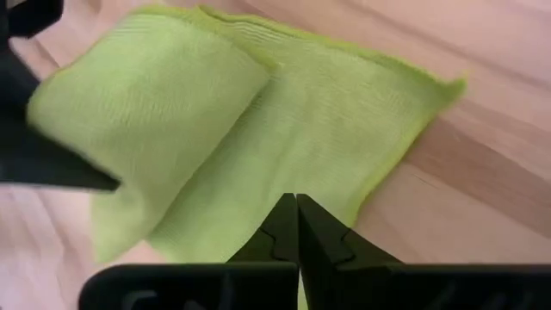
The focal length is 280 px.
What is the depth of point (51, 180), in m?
0.112
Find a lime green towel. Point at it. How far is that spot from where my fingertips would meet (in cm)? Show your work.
Where the fingertips would meet: pixel (299, 204), depth ~ 10.9 cm
Lime green towel: pixel (232, 111), depth ~ 13.7 cm
Forward = object depth - fingertip depth = 13.7 - 10.9 = 2.8 cm
Right of the fingertips ~ -3.0 cm
Down from the fingertips ~ -4.1 cm
Straight-line distance = sqrt(forward**2 + right**2 + down**2) = sqrt(2.8**2 + (-3.0)**2 + (-4.1)**2) = 5.8 cm
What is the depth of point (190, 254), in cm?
17.4
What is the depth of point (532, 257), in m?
0.101
